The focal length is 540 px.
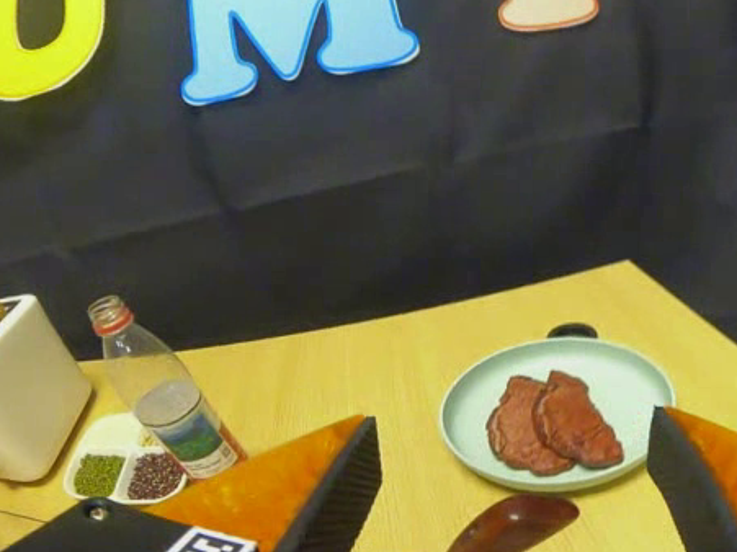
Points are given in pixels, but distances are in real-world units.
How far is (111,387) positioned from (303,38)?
620mm

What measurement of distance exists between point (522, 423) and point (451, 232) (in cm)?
44.8

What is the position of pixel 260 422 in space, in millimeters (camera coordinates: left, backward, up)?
(124, -546, -180)

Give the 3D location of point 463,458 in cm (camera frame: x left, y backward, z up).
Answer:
(-6.7, -39.5, -16.8)

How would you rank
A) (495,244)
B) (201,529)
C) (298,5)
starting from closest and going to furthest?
(201,529), (298,5), (495,244)

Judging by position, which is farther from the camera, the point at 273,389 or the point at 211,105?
the point at 211,105

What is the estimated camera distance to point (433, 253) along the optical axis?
32.47 inches

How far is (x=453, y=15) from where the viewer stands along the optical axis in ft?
2.235

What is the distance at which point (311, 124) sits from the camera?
744 mm

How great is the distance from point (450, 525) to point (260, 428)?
0.247 metres

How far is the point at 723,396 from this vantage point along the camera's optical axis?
374mm

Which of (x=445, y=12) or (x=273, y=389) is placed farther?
(x=445, y=12)

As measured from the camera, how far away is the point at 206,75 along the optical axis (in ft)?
2.329

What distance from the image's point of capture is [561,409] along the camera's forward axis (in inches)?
16.08

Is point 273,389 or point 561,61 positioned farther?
point 561,61

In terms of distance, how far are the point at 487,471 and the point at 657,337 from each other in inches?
10.11

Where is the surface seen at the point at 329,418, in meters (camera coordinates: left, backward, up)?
(0.047, -0.526, -0.167)

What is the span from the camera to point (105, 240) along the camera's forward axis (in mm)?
791

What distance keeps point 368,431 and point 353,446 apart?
0.012 meters

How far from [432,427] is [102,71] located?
0.733m

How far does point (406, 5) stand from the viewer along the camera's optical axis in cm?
67.7

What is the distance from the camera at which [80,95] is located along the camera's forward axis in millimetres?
702

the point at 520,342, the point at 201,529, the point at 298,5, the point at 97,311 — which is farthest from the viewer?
the point at 298,5
